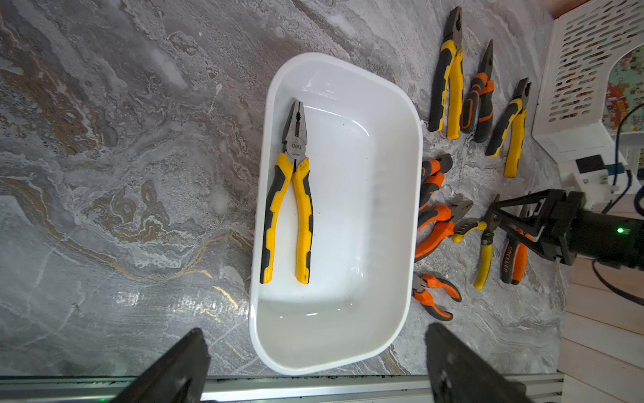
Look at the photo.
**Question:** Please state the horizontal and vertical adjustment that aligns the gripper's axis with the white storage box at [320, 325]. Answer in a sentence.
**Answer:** Move the gripper 0.5 centimetres to the right and 12.5 centimetres down.

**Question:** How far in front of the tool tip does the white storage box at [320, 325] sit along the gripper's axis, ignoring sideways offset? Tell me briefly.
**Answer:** Approximately 9.8 centimetres.

